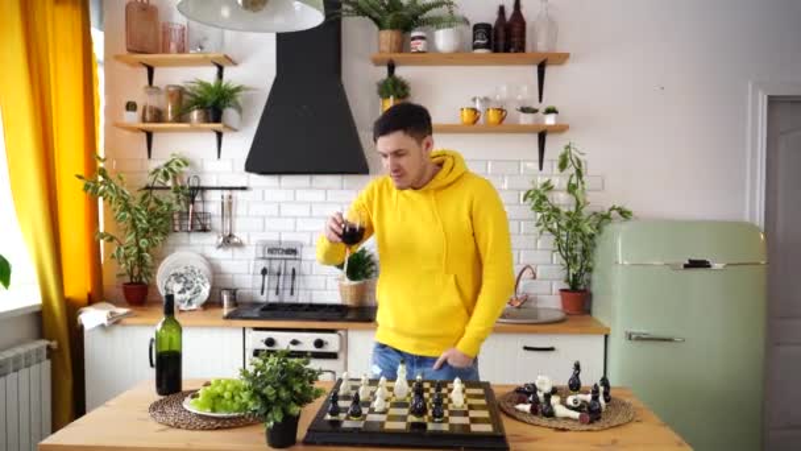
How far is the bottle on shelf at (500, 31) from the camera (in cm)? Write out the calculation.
Endpoints: (500, 4), (500, 52)
Actual span ≈ 26.2 cm
Span in pixels = 52 - 4 = 48 px
Focal length ≈ 660 px
Distance from the camera = focal length * actual span / span in pixels = 660 * 26.2 / 48 = 360.2 cm
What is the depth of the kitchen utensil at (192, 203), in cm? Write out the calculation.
Endpoints: (194, 175), (192, 231)
Actual span ≈ 32.6 cm
Span in pixels = sqrt((194 - 192)^2 + (231 - 175)^2) = 56 px
Distance from the camera = focal length * actual span / span in pixels = 660 * 32.6 / 56 = 384.2 cm
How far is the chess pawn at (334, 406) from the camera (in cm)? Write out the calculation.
Endpoints: (333, 391), (333, 417)
Actual span ≈ 6.7 cm
Span in pixels = 417 - 391 = 26 px
Distance from the camera = focal length * actual span / span in pixels = 660 * 6.7 / 26 = 170.1 cm
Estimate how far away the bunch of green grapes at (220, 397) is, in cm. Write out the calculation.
Endpoints: (191, 399), (248, 399)
Actual span ≈ 14.8 cm
Span in pixels = 248 - 191 = 57 px
Distance from the camera = focal length * actual span / span in pixels = 660 * 14.8 / 57 = 171.4 cm
